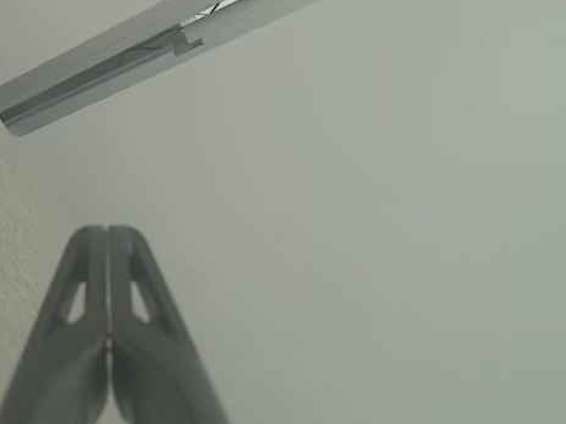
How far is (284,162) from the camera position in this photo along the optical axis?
75.4 cm

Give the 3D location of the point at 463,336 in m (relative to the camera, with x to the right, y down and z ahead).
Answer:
(0.239, 0.171, 0.957)

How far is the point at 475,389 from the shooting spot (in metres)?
1.021

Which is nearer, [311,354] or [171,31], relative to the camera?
[171,31]

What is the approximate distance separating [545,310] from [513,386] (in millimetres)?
148

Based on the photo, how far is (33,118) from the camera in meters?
0.655

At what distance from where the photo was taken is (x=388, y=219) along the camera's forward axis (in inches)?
32.43

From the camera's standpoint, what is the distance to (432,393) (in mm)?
1016

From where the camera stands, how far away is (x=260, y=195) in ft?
2.539

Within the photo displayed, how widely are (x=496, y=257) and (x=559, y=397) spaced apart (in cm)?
30.9

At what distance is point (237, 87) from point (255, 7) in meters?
0.093

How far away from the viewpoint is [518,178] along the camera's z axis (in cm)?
81.9

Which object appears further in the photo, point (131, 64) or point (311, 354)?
point (311, 354)

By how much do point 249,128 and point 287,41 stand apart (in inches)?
4.31

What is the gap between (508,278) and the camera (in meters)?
0.907

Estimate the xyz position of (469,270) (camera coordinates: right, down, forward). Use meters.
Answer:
(0.231, 0.074, 0.890)

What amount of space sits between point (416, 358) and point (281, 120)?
43.9cm

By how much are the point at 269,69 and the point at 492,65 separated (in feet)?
0.787

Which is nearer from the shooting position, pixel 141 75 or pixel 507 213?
pixel 141 75

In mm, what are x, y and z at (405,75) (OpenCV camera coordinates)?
(129, -151, 717)

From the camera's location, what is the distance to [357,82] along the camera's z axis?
712 millimetres
